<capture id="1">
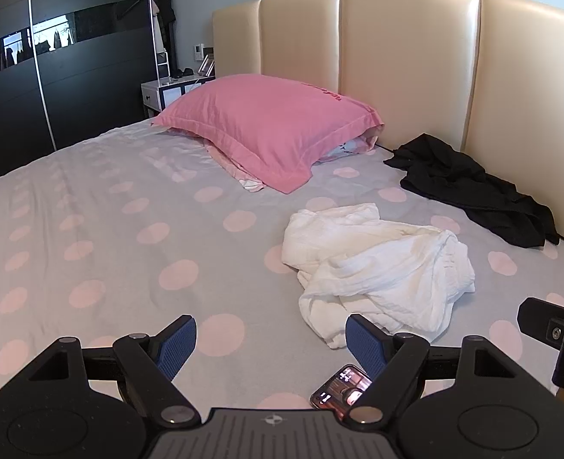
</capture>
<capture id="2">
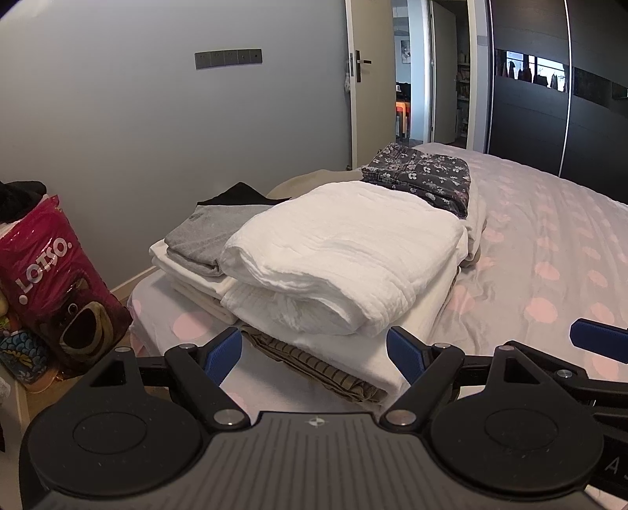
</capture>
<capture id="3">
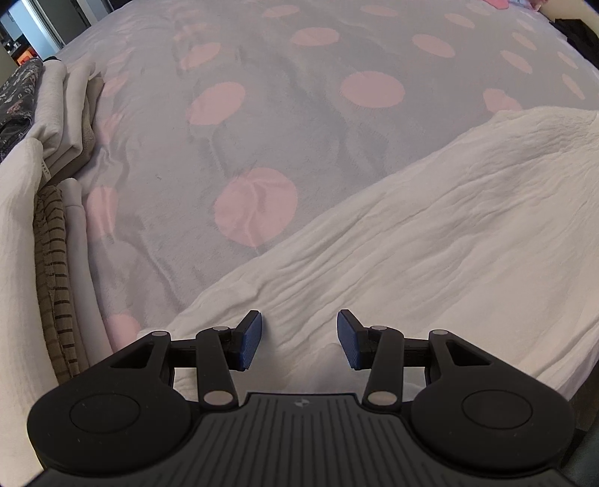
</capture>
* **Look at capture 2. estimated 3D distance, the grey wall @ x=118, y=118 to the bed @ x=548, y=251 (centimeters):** 166
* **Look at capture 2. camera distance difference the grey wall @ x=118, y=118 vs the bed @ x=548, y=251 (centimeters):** 40
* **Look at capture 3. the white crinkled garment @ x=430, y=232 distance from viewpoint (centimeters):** 18
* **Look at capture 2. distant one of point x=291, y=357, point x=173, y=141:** point x=173, y=141
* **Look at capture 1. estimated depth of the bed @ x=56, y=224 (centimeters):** 67
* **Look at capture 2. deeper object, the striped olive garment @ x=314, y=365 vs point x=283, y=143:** point x=283, y=143
